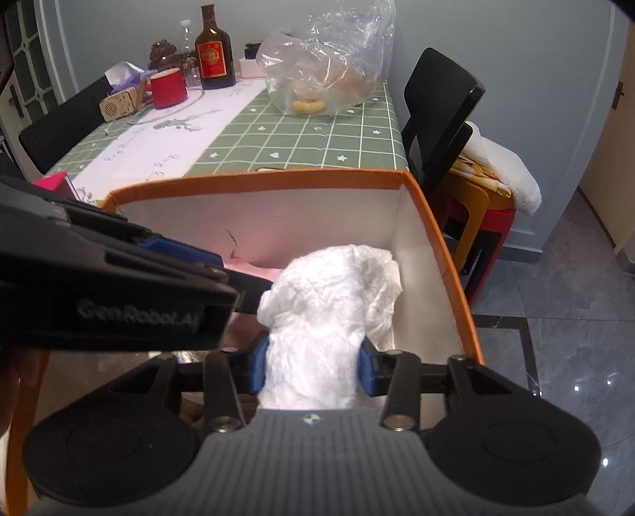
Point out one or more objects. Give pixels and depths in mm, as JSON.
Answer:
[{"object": "red cup", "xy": [169, 87], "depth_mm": 577}]

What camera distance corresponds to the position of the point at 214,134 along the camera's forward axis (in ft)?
1.553

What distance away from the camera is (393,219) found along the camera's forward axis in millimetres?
203

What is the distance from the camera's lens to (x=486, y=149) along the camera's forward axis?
25.95 inches

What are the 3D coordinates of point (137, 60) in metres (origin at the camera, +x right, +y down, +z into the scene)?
(-0.625, -0.734, 0.731)

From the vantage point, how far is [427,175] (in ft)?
1.379

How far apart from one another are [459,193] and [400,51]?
17.77 inches

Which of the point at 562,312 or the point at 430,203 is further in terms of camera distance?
the point at 562,312

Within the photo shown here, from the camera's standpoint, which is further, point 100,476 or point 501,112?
point 501,112

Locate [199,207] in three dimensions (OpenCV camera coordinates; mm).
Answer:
(-77, -40, 189)

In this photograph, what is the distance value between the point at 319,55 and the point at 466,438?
0.555 meters

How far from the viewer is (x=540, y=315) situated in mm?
1021

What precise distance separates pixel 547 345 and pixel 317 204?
1.287 meters

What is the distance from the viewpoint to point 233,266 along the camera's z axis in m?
0.225

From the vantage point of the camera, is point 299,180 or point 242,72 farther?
point 242,72

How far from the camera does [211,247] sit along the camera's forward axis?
0.704ft

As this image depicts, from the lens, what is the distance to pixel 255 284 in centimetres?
14.3

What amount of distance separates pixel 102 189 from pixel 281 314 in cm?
45.3
